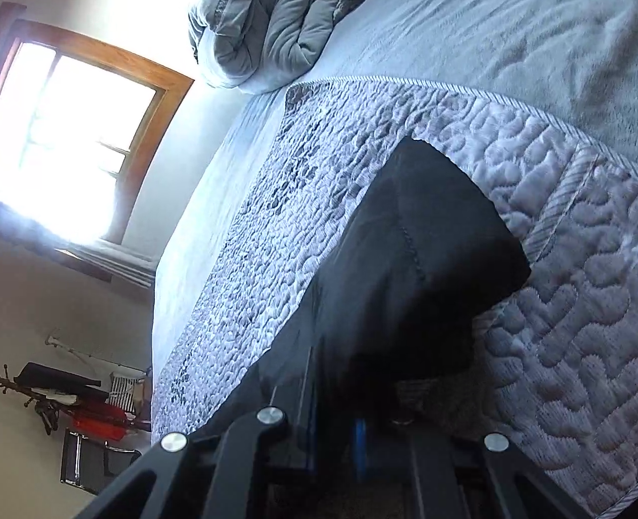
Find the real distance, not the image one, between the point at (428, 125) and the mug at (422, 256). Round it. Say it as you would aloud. Not in the image.
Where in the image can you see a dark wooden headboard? Not in this picture.
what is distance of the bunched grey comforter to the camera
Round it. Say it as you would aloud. Seventy-three centimetres.
